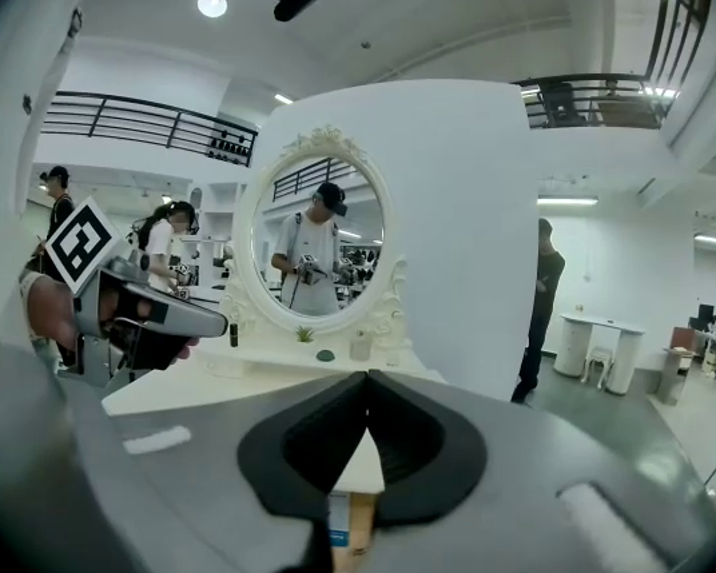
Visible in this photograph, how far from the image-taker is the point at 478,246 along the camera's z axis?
70.2cm

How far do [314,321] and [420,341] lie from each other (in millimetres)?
465

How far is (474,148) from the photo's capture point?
0.674m

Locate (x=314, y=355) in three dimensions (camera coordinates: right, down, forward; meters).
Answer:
(-0.132, 0.211, 0.598)

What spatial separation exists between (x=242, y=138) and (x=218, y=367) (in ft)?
14.907

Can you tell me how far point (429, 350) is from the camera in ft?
2.686

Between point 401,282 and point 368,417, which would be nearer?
point 368,417

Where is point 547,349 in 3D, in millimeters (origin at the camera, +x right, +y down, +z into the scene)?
(2680, 952, 2187)

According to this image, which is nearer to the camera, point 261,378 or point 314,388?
point 314,388

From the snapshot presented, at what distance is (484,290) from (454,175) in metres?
0.497

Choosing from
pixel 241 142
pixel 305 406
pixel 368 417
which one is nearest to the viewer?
pixel 305 406

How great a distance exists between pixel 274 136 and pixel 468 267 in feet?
9.092

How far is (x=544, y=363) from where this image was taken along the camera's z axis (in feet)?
6.833

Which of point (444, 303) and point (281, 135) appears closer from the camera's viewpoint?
point (444, 303)

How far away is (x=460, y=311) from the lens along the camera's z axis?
0.751 meters

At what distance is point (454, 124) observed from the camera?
2.333 feet

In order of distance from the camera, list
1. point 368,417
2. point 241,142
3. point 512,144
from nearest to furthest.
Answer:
1. point 368,417
2. point 512,144
3. point 241,142

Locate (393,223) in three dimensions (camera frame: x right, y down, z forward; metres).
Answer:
(0.114, -0.203, 0.626)

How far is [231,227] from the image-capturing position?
184.0cm

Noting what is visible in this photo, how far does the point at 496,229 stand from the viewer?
66.0cm

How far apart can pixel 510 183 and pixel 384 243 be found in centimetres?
57.3

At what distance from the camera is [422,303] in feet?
2.733

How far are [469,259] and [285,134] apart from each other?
2448mm
